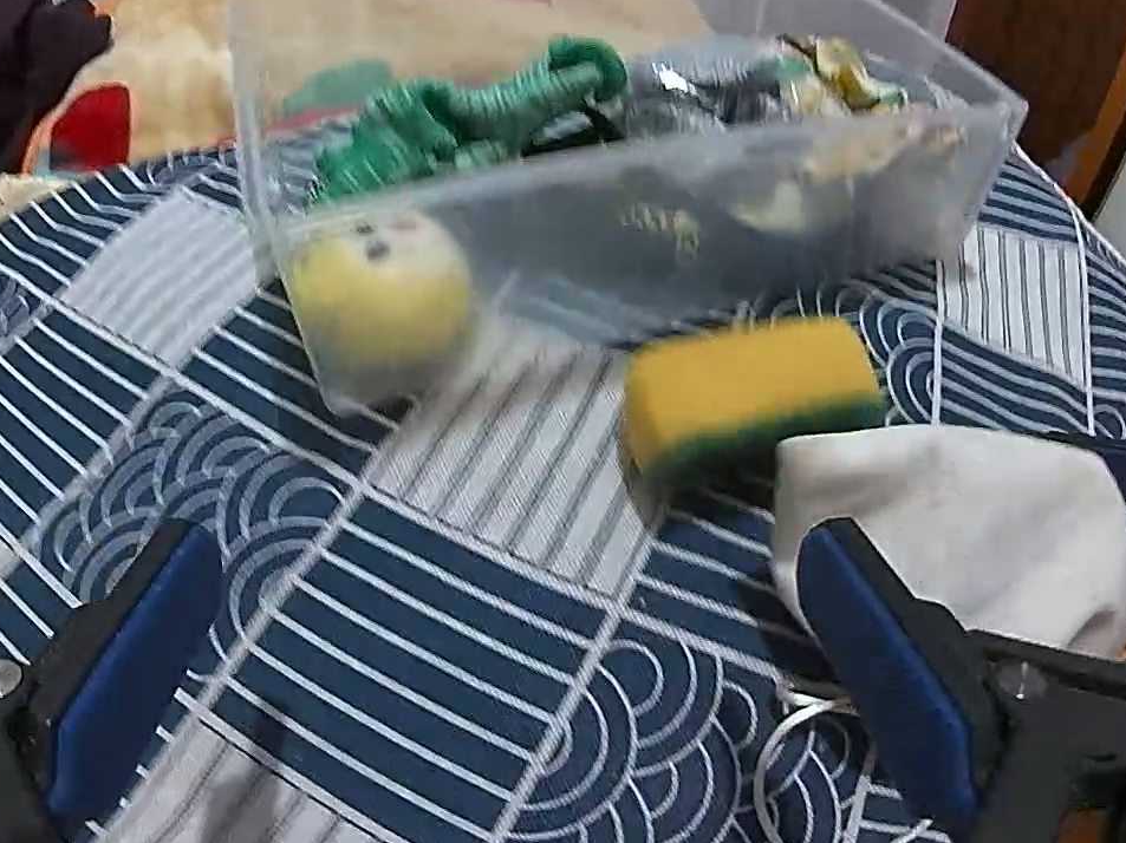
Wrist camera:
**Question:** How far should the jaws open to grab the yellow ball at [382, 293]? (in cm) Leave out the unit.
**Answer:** 4.4

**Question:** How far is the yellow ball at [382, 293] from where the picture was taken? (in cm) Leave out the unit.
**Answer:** 17.1

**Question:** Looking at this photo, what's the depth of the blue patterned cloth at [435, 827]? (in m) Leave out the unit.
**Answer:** 0.126

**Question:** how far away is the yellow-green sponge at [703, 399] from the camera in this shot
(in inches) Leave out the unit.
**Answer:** 6.4

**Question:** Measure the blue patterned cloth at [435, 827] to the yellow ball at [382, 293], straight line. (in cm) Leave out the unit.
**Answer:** 12.3

